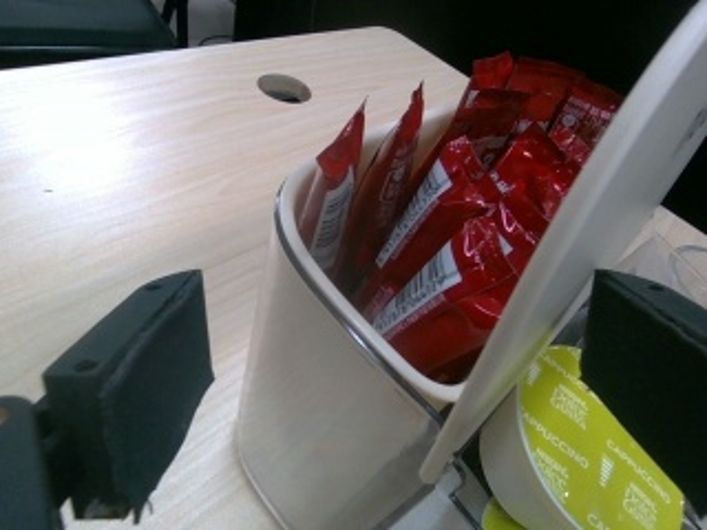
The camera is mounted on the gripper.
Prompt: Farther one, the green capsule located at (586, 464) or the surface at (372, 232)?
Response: the surface at (372, 232)

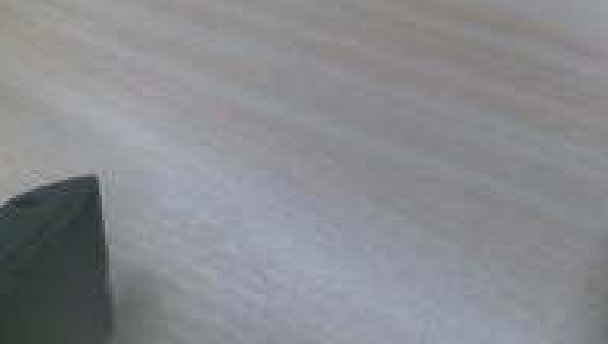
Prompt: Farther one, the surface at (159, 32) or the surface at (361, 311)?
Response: the surface at (159, 32)

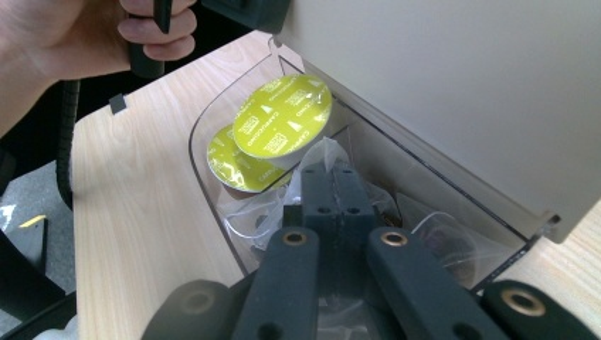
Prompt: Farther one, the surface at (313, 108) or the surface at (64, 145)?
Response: the surface at (64, 145)

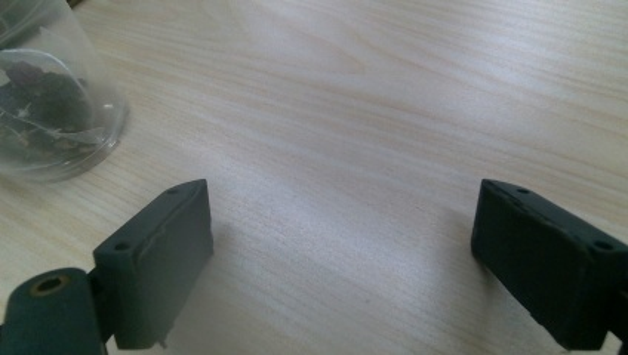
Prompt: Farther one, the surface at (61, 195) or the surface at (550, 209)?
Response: the surface at (61, 195)

